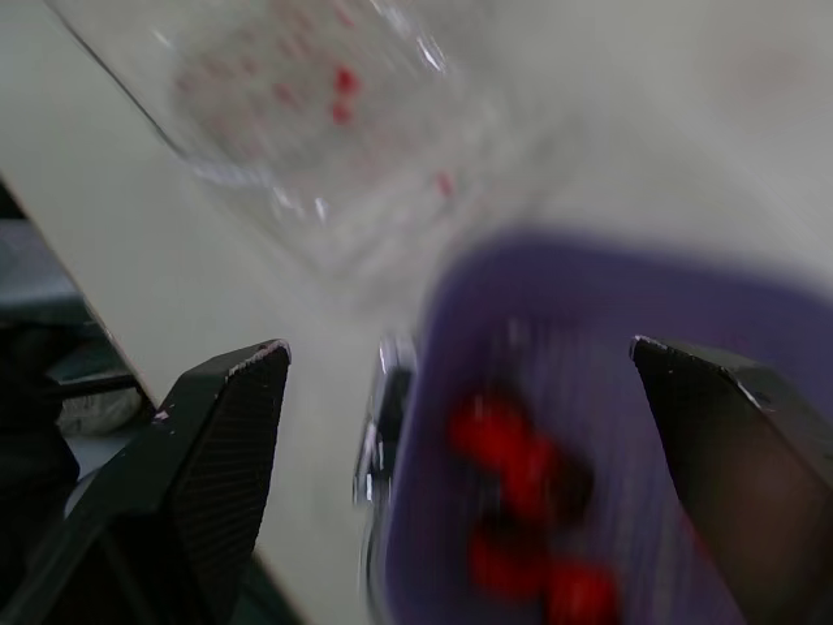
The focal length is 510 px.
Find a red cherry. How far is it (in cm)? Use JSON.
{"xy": [508, 552], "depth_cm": 17.7}
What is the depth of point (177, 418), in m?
0.066
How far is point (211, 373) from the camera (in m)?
0.076
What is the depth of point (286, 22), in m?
0.264
